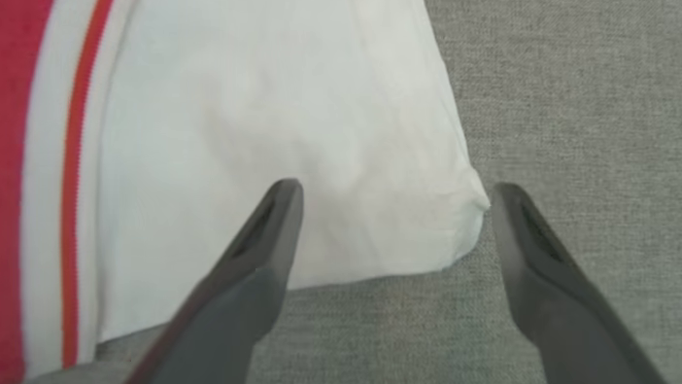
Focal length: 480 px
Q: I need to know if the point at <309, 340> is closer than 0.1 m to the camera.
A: no
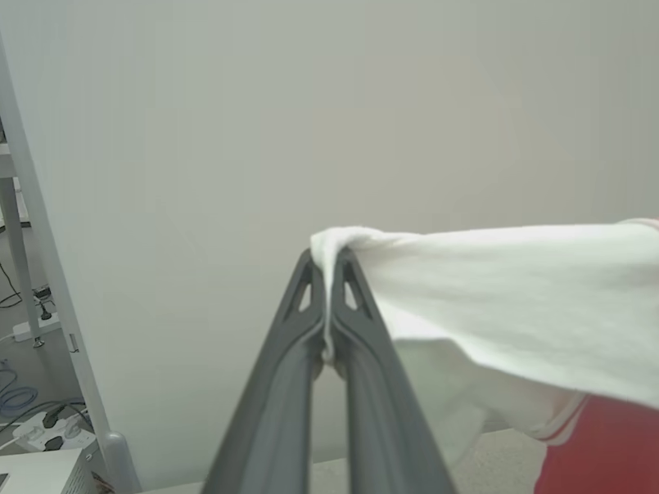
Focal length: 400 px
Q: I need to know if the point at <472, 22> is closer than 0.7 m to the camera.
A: yes
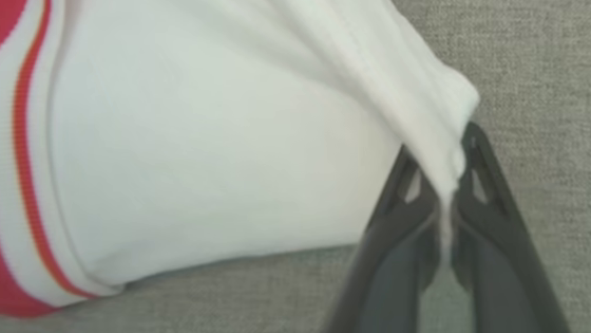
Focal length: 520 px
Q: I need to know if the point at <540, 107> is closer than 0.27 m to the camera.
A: yes
